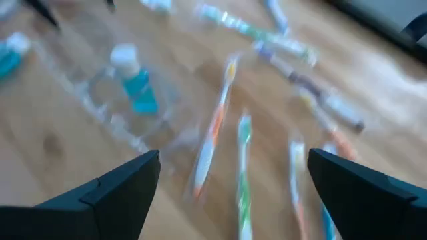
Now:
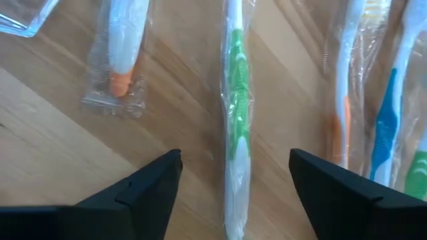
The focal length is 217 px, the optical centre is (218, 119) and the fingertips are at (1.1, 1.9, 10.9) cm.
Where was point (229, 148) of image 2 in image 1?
[240, 224]
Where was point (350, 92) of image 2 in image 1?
[299, 197]
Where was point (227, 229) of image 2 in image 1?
out of view
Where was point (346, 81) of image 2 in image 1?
[296, 190]
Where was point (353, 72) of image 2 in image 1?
[298, 186]
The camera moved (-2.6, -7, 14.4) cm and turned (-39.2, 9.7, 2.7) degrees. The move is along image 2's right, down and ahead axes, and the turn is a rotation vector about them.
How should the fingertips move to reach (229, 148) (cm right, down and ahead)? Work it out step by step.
Match in image 1: (240, 224)
Lens distortion: small
With the camera's turn undone = (240, 224) rotated by (39.2, -9.7, -2.7) degrees = (203, 67)
Parallax in y = 67 - 148 = -81 px
Pixels from centre = 67 - 119 = -52 px
Depth = (focal length * move down - pixels from centre * move ahead) / parallax = (217 * (-7) - (-52) * 14.4) / (-81) = (-1519 - (-748.8)) / (-81) = -770.2 / (-81) = 9.5 cm
Right of the camera = (x - centre x) * depth / focal length = (229 - 218) * 9.5 / 217 = 0.5 cm
Down from the camera = (y - centre y) * depth / focal length = (148 - 119) * 9.5 / 217 = 1.3 cm
From the fingertips = (right, down, depth) - fingertips = (0.5, 1.3, 9.5) - (1.1, 1.9, 10.9) = (-0.6, -0.6, -1.4) cm
Is that point where the fingertips would close? maybe
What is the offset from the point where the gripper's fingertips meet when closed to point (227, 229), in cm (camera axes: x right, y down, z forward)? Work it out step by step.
Match in image 1: out of view, so can't triangulate
Depth ≈ 10.0 cm
Right of the camera = (x - centre x) * depth / focal length = (227 - 218) * 10.0 / 217 = 0.4 cm
Down from the camera = (y - centre y) * depth / focal length = (229 - 119) * 10.0 / 217 = 5.1 cm
From the fingertips = (right, down, depth) - fingertips = (0.4, 5.1, 10.0) - (1.1, 1.9, 10.9) = (-0.7, 3.2, -0.9) cm
Is that point where the fingertips would close? no
